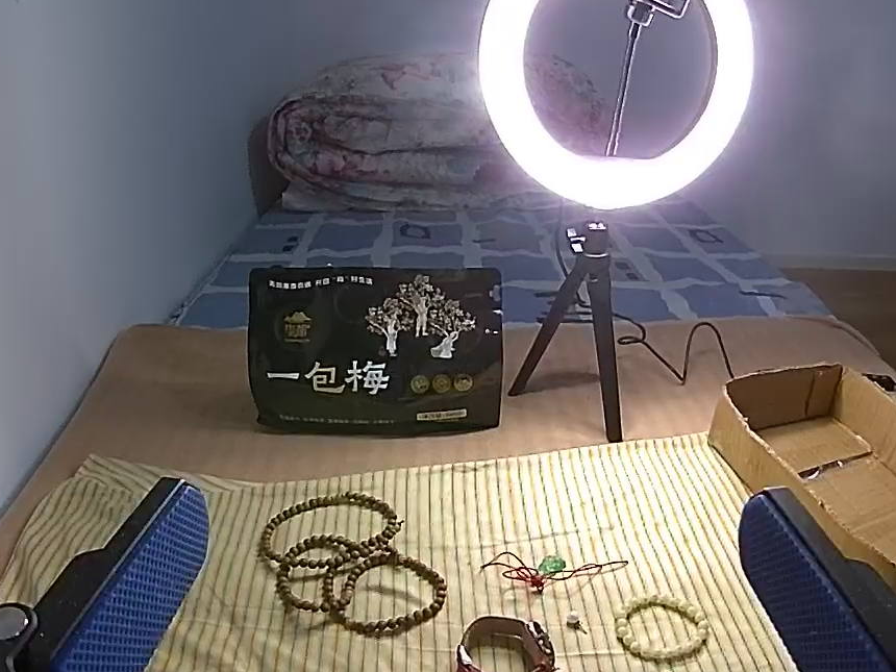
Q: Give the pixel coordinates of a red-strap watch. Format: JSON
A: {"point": [503, 662]}
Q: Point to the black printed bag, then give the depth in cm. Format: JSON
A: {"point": [376, 349], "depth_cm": 58.5}
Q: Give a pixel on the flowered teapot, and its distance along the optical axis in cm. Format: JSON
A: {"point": null, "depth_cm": null}
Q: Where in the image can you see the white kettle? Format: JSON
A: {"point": null}
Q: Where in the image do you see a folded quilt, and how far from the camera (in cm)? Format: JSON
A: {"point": [384, 137], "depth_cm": 130.0}
